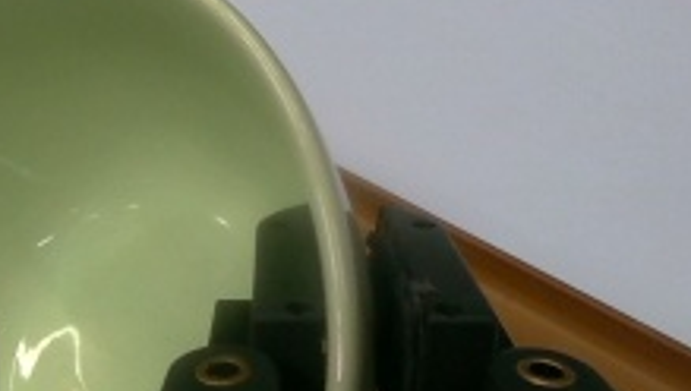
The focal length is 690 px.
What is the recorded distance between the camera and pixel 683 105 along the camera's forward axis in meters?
0.259

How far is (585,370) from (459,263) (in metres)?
0.022

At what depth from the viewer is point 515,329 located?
8.23 inches

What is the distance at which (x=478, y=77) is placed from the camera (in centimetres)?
28.1

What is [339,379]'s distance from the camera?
7.7 cm

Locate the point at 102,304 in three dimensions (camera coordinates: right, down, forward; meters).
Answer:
(-0.060, 0.027, 0.163)

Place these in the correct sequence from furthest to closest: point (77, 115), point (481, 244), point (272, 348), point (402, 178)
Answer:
1. point (402, 178)
2. point (481, 244)
3. point (77, 115)
4. point (272, 348)

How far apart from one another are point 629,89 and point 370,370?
218mm

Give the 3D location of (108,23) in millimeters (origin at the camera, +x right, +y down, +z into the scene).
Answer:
(-46, -34, 132)

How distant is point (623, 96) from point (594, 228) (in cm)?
6.2

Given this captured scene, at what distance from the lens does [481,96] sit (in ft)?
0.899

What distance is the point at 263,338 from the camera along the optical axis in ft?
0.256

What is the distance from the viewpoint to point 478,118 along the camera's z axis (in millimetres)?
267

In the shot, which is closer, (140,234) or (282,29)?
(140,234)

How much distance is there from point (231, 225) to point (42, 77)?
0.180ft

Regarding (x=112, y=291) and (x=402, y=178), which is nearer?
(x=112, y=291)

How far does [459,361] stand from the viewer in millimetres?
76

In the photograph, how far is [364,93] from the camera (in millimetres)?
284

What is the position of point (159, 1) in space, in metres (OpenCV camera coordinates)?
(-0.032, -0.033, 0.117)

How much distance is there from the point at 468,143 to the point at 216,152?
0.132 meters

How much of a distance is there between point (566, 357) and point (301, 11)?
0.890 feet

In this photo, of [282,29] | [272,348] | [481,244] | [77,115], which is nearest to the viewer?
[272,348]
